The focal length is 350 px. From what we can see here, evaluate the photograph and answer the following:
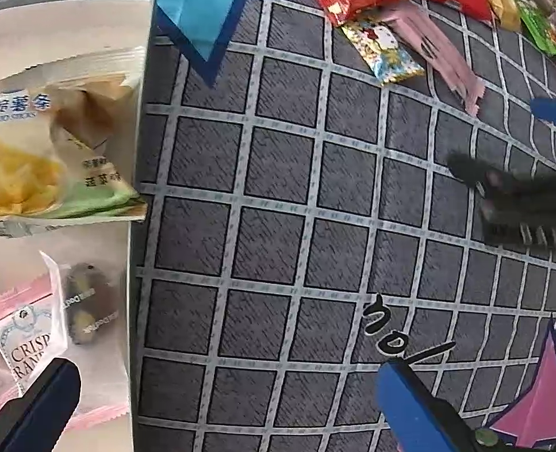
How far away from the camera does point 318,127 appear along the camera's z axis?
8.54 inches

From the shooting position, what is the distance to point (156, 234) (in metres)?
0.195

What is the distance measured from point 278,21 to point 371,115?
88mm

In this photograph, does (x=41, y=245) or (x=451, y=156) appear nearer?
(x=41, y=245)

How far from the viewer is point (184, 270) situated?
199 mm

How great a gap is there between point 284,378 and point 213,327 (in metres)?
0.060

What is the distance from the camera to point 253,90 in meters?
0.207

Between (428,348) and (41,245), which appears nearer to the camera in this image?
(41,245)

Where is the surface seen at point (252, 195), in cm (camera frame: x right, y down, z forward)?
(-1.5, -1.8, 20.7)

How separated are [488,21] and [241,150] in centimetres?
29.0

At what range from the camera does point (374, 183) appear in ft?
0.740

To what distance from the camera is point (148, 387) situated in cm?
19.4

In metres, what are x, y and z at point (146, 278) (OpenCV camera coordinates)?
(-0.076, 0.030, 0.193)

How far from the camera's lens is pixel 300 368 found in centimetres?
21.8

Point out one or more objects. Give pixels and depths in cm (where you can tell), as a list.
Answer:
- potato-stick bag (28, 155)
- dark sweet (89, 302)
- shallow white box (5, 23): 14.6 cm
- pink star (547, 397)

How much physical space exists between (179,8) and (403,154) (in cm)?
17.9

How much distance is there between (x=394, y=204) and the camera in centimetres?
23.0
